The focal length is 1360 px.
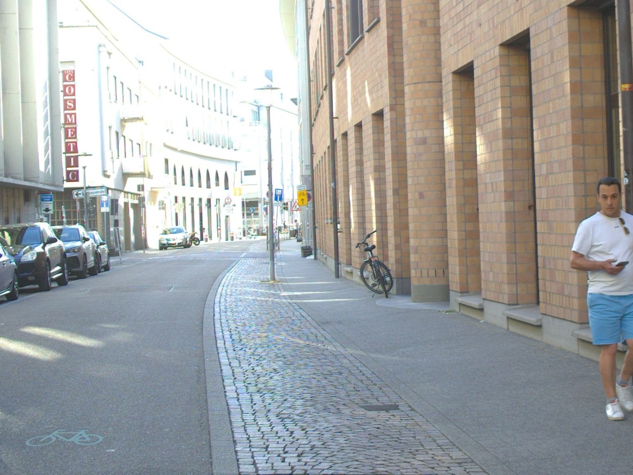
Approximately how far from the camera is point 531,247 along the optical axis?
1643 centimetres

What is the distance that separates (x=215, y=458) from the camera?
887 centimetres

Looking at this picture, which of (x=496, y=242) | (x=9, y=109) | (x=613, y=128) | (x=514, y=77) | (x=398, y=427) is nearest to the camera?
(x=398, y=427)

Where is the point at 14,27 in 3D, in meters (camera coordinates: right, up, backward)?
(-10.50, 7.27, -47.09)

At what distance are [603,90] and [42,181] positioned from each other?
37335 mm

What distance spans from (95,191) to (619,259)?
48.9 metres

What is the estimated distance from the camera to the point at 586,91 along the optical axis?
13405 mm

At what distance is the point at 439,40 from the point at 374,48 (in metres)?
5.89

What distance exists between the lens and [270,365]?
47.1ft

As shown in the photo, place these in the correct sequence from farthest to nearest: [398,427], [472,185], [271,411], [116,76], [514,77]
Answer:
1. [116,76]
2. [472,185]
3. [514,77]
4. [271,411]
5. [398,427]

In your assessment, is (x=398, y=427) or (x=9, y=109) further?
(x=9, y=109)

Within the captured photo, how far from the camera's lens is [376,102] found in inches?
1096

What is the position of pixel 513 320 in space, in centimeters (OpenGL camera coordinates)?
(244, -101, -1680)

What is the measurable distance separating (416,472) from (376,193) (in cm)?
2158

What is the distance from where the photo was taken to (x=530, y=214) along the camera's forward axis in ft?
53.9

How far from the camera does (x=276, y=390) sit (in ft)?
39.9

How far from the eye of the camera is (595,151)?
13.4m

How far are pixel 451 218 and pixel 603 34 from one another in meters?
8.70

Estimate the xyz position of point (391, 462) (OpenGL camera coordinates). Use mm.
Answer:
(487, -1446, -8790)

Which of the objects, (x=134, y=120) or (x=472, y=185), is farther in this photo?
(x=134, y=120)

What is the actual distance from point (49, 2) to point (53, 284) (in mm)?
23992

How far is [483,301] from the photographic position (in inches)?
727

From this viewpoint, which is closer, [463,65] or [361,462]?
[361,462]
